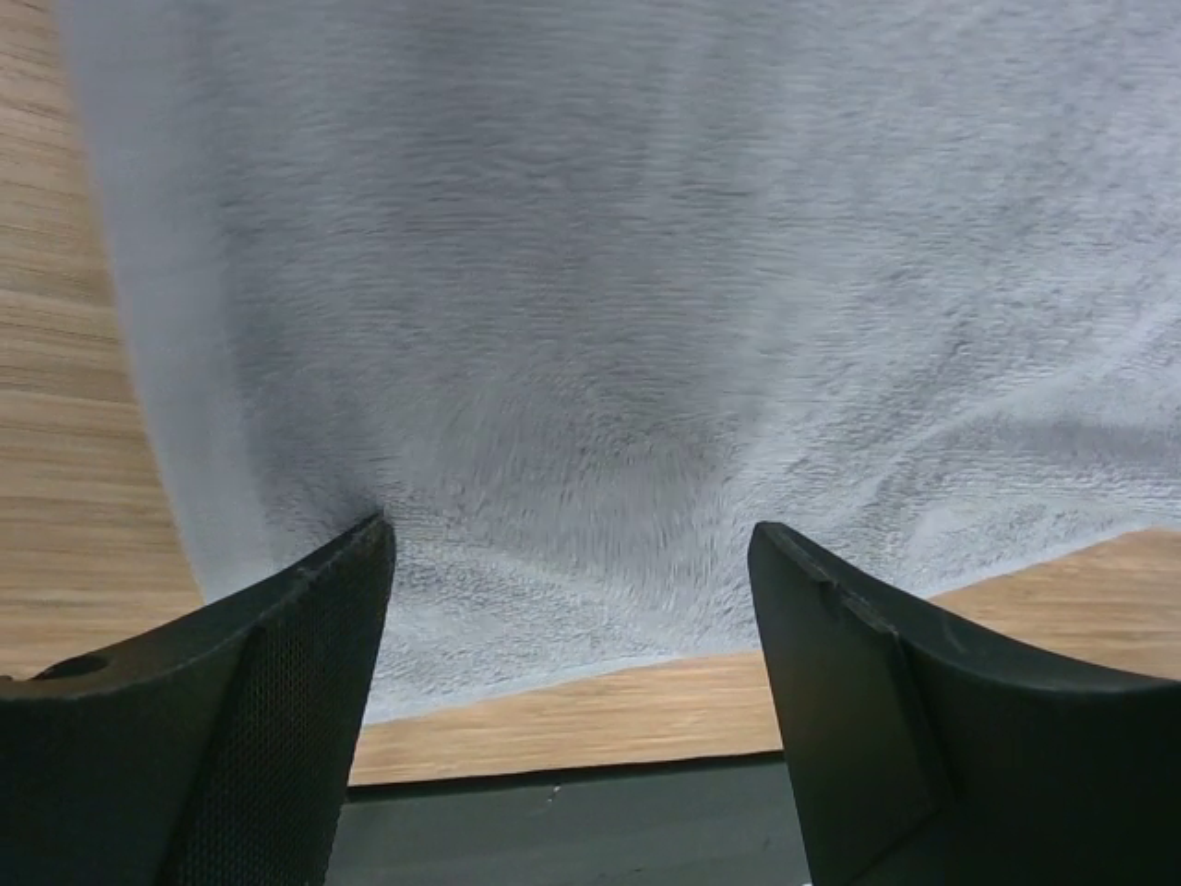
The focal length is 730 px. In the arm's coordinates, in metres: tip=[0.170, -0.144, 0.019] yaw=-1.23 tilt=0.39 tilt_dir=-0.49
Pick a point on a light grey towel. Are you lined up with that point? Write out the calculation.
Light grey towel: pixel (604, 285)
Spot straight below the gripper: (559, 499)
Offset right in the image: about 0.009 m
Offset up in the image: about 0.049 m
Image right, in the arm's axes = (cos(yaw), sin(yaw)) = (cos(-1.23), sin(-1.23)) = (0.334, -0.942)
Image up, in the arm's axes = (-sin(yaw), cos(yaw)) = (0.942, 0.334)
Move = offset right * image right + offset up * image up = 0.009 * (0.334, -0.942) + 0.049 * (0.942, 0.334) = (0.049, 0.008) m
Target = tip + move = (0.170, -0.144) + (0.049, 0.008) = (0.219, -0.136) m
Length of the move = sqrt(0.049^2 + 0.008^2) = 0.050 m
Lined up (within 0.02 m)? 0.050 >= 0.02, so no
